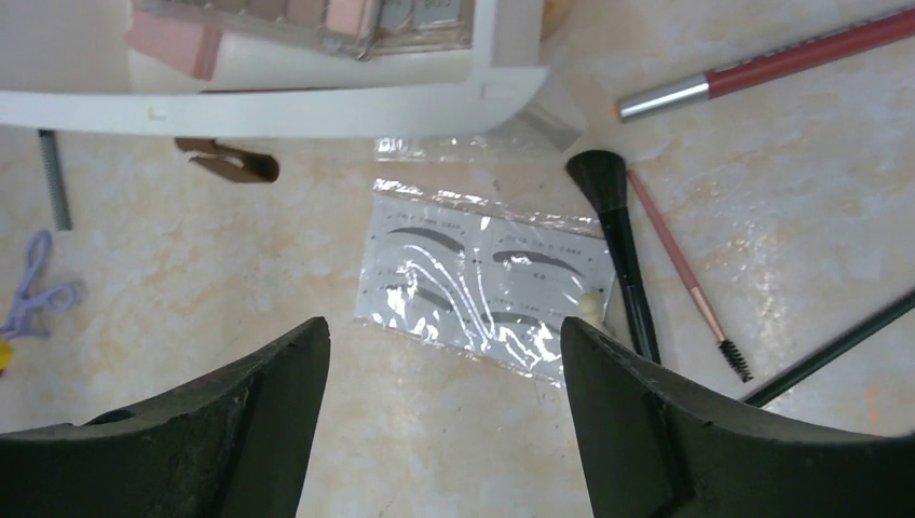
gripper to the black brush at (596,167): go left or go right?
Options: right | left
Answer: right
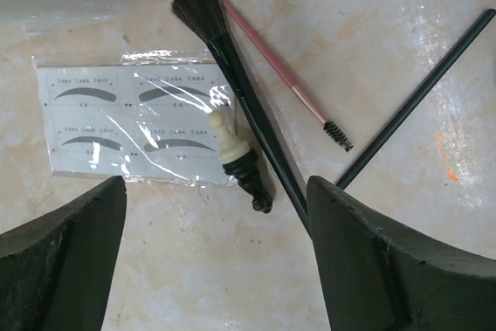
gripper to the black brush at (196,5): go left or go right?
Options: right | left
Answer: left
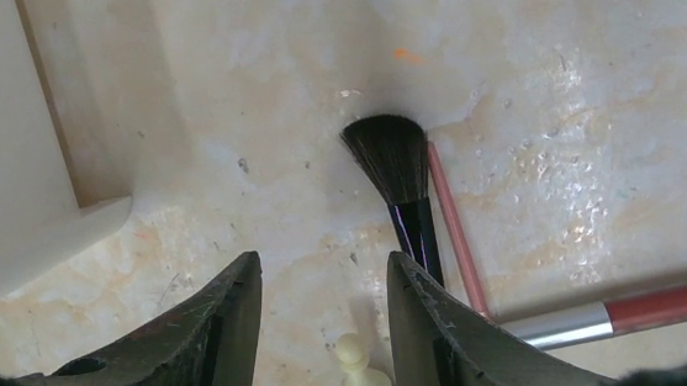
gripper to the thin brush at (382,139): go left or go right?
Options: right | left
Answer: right
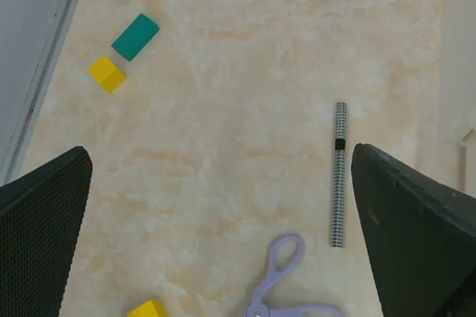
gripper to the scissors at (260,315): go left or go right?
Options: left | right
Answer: right
